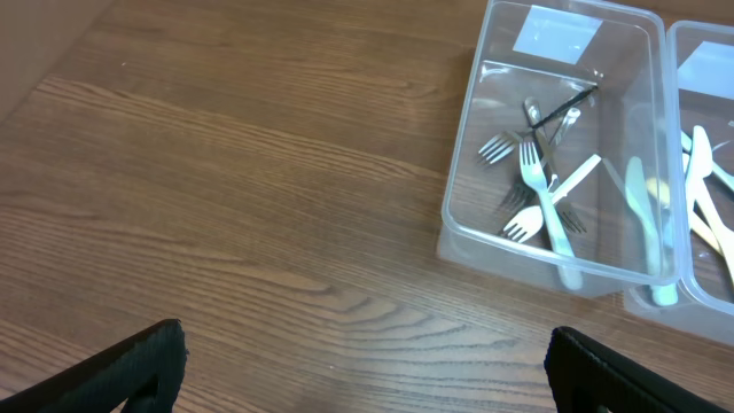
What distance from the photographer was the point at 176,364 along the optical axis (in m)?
0.092

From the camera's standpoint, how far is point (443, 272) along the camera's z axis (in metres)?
0.374

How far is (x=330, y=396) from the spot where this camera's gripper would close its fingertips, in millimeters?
265

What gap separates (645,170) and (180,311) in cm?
46.4

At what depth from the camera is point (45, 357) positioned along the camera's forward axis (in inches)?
13.25

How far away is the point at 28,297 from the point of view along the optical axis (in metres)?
0.360

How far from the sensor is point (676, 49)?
1.219ft

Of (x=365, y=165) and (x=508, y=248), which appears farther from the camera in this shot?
(x=365, y=165)

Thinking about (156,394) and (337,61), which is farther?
(337,61)

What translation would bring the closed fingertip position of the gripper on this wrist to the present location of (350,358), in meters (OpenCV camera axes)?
(-0.015, 0.103, 0.242)

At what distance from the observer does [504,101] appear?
472 millimetres

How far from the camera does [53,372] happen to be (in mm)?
331

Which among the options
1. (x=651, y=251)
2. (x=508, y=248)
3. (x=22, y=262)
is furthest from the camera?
(x=22, y=262)

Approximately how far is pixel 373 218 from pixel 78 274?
0.303m

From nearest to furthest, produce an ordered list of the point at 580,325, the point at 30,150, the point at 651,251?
the point at 651,251 < the point at 580,325 < the point at 30,150

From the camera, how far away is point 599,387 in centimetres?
7.5

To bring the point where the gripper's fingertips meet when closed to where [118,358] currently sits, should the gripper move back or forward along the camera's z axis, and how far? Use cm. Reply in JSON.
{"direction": "back", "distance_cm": 2.4}

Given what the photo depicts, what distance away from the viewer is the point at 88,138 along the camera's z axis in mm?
445

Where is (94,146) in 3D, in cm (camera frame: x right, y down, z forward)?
(-32.6, -7.3, 44.0)

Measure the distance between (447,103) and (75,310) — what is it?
0.461m

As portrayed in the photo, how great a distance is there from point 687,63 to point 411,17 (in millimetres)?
344

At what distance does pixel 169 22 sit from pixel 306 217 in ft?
1.258

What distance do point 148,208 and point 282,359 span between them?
0.223 meters

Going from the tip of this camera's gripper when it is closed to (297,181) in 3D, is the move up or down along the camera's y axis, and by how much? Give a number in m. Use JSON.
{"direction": "up", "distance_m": 0.063}

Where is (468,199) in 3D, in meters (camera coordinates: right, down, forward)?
(0.110, -0.010, 0.410)

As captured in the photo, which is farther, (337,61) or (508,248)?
(337,61)

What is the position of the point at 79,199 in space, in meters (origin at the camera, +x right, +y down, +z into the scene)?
(-0.320, -0.010, 0.408)
